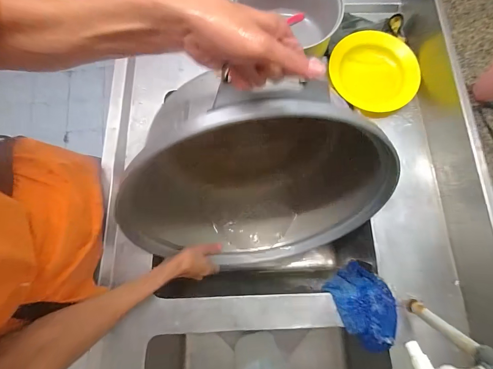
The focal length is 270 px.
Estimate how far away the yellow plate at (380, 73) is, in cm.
64.9
